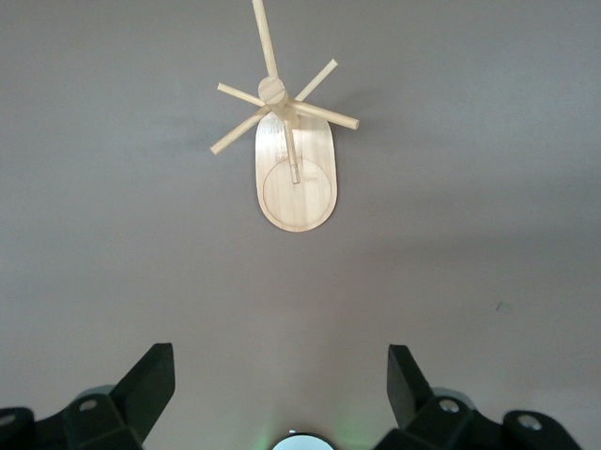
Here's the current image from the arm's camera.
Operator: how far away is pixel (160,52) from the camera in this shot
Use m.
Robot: Approx. 0.603m.
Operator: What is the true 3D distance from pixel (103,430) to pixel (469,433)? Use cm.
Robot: Approx. 9.5cm.
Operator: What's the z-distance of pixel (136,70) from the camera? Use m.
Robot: Approx. 0.609m.
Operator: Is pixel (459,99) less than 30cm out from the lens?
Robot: No.
